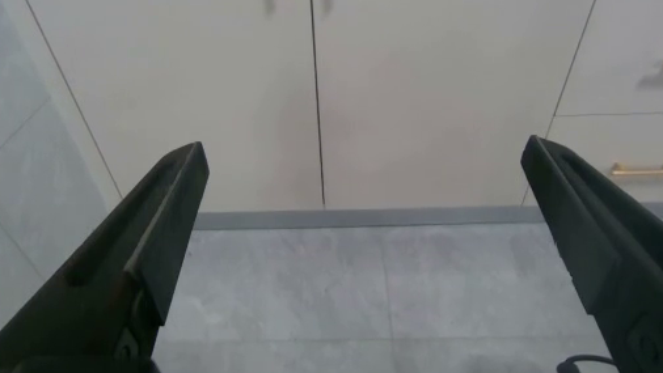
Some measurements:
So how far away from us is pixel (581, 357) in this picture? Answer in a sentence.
The depth at pixel (581, 357) is 0.793 metres.
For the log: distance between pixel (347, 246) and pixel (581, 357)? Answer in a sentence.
The actual distance between pixel (347, 246) and pixel (581, 357) is close to 0.509 metres.
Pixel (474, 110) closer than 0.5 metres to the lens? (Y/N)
N.
